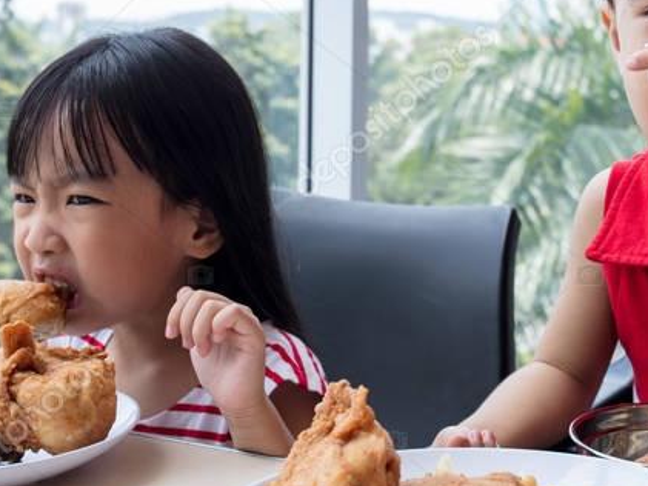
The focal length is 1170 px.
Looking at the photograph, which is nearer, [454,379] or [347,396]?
[347,396]

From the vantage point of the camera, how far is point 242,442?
1208 millimetres

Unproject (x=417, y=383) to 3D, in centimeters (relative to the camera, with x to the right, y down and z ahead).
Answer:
(12, 18, 149)

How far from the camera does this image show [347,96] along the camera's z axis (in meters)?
2.37

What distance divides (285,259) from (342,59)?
0.86m

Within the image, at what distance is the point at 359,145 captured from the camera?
2.41 m

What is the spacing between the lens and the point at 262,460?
967mm

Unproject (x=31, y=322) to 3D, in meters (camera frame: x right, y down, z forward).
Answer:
(-0.31, 0.08, 1.22)

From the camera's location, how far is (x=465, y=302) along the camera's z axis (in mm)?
1442

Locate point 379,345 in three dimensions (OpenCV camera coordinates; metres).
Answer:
(0.07, 0.13, 1.53)

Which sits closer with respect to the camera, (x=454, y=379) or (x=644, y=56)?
(x=644, y=56)

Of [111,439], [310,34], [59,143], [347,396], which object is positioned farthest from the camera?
[310,34]

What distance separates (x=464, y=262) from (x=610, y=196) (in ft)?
0.75

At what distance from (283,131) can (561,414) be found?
123cm

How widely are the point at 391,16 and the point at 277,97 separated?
317 millimetres

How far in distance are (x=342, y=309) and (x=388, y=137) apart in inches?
46.9

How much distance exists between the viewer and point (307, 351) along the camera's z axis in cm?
143

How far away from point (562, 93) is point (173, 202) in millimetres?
2013

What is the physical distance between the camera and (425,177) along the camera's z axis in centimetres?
292

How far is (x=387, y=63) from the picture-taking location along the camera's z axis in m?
2.54

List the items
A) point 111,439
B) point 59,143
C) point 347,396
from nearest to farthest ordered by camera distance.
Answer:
point 347,396
point 111,439
point 59,143

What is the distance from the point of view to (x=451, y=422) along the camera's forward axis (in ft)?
4.81
